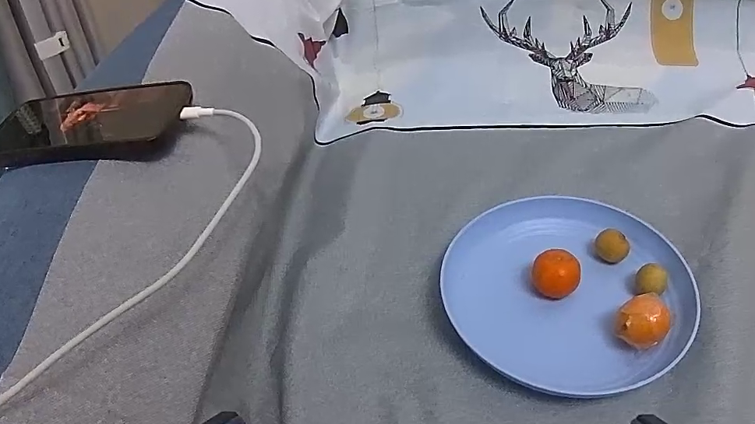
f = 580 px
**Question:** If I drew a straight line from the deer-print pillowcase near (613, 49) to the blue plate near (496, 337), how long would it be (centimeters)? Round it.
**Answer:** Straight line: 47 centimeters.

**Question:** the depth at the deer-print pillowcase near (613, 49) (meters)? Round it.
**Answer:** Close to 0.68 meters.

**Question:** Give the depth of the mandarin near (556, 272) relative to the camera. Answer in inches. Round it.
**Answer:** About 17 inches from the camera.

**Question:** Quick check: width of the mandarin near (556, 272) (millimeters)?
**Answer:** I'd put it at 40 millimeters.

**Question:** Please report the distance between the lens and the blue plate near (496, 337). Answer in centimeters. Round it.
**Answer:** Looks like 42 centimeters.

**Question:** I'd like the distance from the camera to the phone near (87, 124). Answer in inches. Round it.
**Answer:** I'd say 13 inches.

